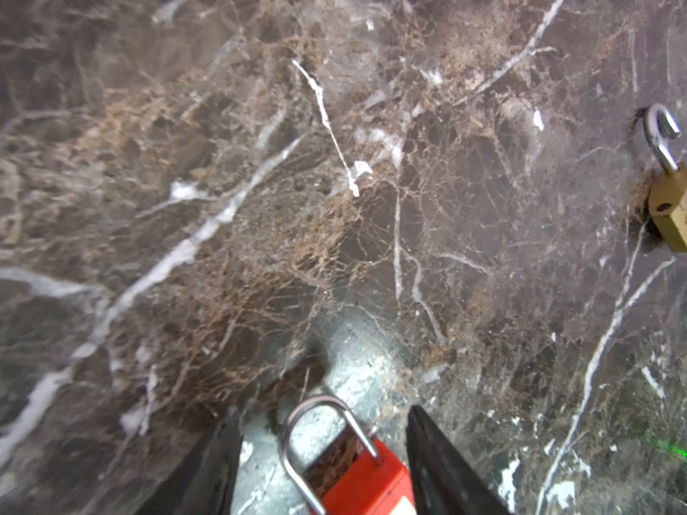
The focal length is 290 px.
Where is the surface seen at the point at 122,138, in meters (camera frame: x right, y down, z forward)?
(-0.071, -0.036, 0.087)

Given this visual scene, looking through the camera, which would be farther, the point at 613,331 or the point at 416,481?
the point at 613,331

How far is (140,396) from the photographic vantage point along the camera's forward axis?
9.0 centimetres

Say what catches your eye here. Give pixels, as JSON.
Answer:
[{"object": "brass padlock", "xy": [676, 209]}]

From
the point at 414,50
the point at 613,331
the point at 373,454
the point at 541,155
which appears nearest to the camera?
the point at 373,454

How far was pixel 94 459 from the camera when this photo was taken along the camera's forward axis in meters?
0.084

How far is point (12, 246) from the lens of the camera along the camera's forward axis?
0.248 ft

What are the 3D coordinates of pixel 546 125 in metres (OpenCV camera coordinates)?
(0.119, -0.073, 0.181)

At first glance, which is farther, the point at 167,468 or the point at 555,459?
the point at 555,459

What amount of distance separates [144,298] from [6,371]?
0.127 ft

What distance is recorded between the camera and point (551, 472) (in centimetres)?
18.3

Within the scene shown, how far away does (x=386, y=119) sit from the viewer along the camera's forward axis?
13.1cm

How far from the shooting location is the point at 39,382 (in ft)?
0.257

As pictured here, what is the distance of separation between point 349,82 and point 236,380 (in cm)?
12.1

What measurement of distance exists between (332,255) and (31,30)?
114 millimetres

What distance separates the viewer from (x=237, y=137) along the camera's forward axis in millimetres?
103

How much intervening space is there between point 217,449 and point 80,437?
50mm

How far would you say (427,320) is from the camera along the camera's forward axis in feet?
0.464
